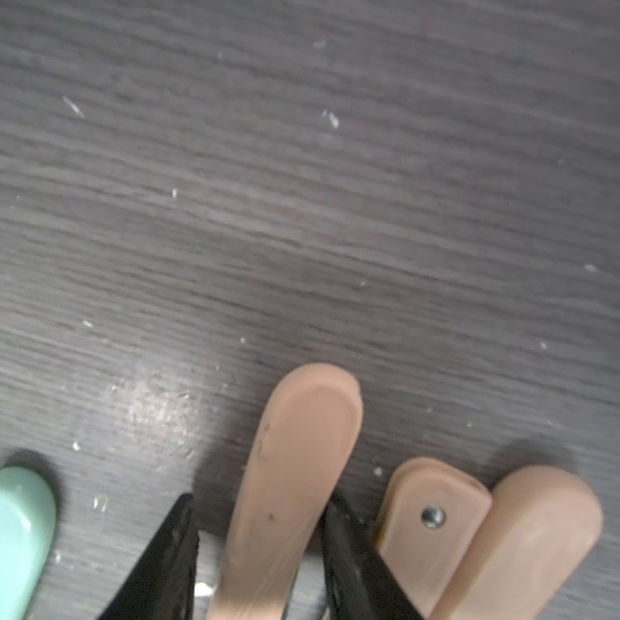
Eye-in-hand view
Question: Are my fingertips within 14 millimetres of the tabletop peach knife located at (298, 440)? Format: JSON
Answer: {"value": false}

